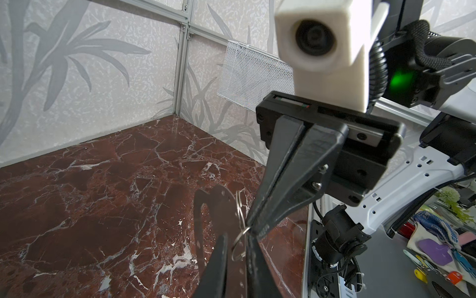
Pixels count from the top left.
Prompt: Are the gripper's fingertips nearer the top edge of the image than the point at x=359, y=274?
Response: Yes.

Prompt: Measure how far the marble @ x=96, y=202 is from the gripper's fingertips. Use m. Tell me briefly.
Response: 0.440 meters away.

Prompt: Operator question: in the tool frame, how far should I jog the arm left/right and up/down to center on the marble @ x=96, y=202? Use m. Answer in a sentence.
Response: Move 0.320 meters left and 0.189 meters down.

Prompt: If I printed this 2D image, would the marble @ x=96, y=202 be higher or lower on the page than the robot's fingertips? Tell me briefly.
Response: The marble @ x=96, y=202 is higher in the 2D image.

